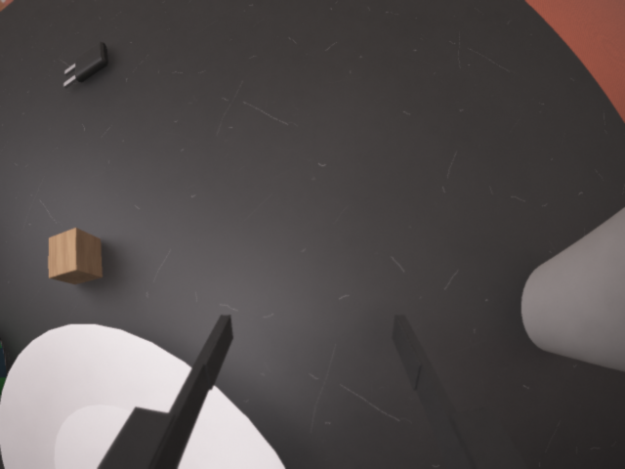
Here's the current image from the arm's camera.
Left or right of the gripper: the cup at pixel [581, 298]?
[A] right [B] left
A
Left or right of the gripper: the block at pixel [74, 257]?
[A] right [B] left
B
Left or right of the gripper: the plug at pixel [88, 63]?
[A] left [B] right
A
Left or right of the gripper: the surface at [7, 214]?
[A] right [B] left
B
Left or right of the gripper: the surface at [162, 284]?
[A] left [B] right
A
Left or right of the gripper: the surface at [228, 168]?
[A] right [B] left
B
